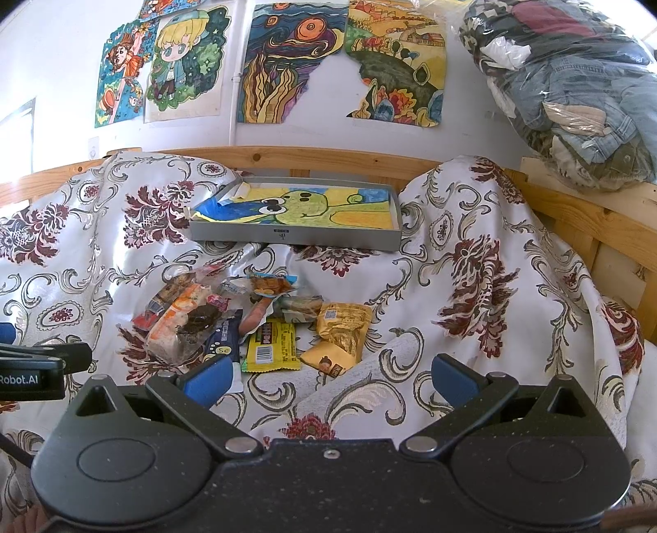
At what distance from the camera does point column 319, row 415 appear in cm?
=> About 22.9 centimetres.
At what distance from the camera does the yellow-green bar at column 272, row 346 appear in cm?
=> About 31.1 centimetres.
At what distance from the camera does point column 172, row 418 appear in cm?
=> About 6.4 centimetres.
At what distance from the camera does point column 261, row 66 appear in cm?
=> About 64.2 centimetres.
